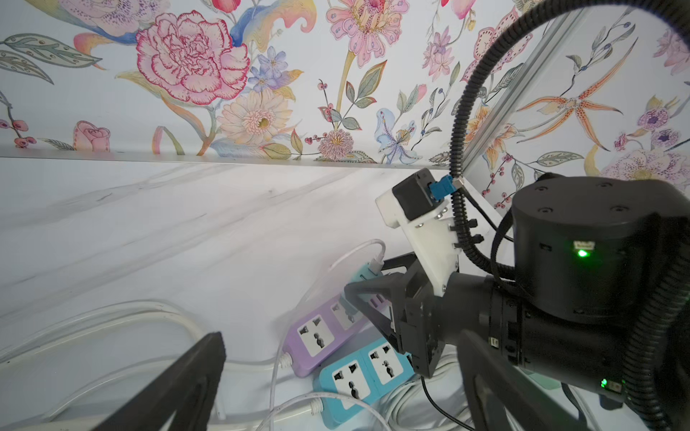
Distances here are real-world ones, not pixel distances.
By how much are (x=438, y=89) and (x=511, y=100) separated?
0.817ft

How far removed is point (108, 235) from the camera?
31.3 centimetres

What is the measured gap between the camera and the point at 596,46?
53.1cm

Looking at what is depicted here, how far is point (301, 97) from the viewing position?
48.4 centimetres

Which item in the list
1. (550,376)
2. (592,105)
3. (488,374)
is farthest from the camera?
(592,105)

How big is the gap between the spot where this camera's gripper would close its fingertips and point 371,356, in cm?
21.6

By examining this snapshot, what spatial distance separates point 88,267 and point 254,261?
183 millimetres

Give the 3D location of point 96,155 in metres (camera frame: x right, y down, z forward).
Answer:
(-0.408, -0.085, 0.401)

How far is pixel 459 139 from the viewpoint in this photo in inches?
6.92

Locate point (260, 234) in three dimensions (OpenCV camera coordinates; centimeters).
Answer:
(-12.9, 3.6, 38.4)

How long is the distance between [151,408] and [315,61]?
0.49m

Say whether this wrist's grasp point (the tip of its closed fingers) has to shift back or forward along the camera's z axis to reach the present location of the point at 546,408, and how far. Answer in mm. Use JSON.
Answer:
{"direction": "back", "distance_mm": 35}

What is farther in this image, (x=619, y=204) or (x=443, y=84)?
(x=443, y=84)

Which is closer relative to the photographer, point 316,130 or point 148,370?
point 148,370

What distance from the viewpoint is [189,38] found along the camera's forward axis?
14.32 inches

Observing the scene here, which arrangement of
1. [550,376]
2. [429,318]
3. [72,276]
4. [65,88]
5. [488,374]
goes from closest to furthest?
[488,374] < [550,376] < [429,318] < [72,276] < [65,88]

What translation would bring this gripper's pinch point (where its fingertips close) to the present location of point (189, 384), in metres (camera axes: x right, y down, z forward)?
(-0.048, 0.001, -0.020)

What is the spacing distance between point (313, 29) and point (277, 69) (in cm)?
8.7

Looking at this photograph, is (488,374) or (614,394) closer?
(488,374)

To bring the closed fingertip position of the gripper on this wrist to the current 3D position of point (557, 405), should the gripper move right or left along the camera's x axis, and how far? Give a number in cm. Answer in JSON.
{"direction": "right", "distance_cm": 5.4}

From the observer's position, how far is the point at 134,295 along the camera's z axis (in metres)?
0.28

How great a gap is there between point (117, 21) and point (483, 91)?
75.8cm

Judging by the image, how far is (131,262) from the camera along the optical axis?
29.9 cm

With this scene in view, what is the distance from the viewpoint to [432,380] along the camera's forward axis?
11.81 inches

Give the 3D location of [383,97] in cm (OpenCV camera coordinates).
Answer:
(9.5, -24.1, 55.0)

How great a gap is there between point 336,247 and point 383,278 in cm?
19.9

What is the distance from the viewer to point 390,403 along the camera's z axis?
0.27m
